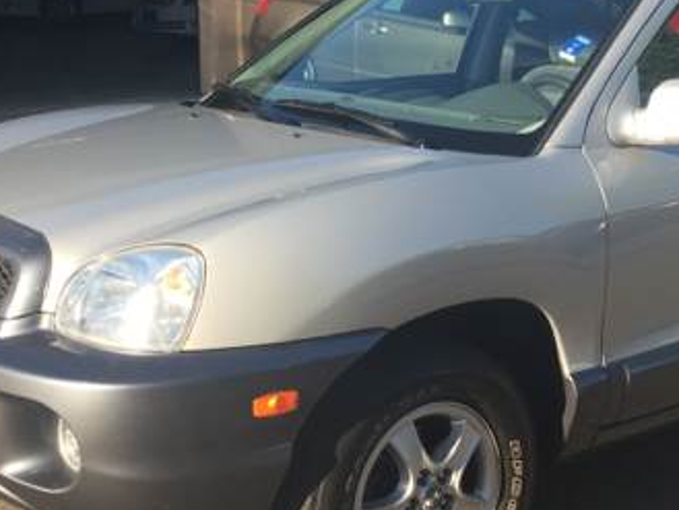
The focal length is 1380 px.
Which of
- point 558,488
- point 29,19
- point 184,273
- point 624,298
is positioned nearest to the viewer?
point 184,273

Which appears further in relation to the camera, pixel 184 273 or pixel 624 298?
pixel 624 298

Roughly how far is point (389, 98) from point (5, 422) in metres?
1.56

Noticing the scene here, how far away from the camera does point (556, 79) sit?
385 cm

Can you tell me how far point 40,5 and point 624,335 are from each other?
18238 mm

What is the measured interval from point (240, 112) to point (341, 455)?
1.41 m

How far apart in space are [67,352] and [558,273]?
4.02ft

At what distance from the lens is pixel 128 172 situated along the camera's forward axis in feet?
11.7

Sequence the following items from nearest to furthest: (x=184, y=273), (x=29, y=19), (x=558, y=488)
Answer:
(x=184, y=273)
(x=558, y=488)
(x=29, y=19)

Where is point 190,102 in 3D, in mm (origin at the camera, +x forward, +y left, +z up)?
(4694, 497, 514)

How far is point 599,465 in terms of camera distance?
4.61 m

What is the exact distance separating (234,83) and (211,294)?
67.3 inches

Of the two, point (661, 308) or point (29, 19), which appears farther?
point (29, 19)

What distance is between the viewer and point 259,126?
3994 mm

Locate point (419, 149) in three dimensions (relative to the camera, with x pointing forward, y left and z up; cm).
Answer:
(359, -21, 27)

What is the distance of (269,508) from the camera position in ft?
10.4

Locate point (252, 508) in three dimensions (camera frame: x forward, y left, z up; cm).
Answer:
(314, 19, -56)

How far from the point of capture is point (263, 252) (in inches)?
123

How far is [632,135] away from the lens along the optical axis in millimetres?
3641

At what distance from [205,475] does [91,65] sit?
1375 centimetres

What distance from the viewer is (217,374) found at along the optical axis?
9.86 ft

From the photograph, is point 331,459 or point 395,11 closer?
point 331,459

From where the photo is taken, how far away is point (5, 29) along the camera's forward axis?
2039 centimetres
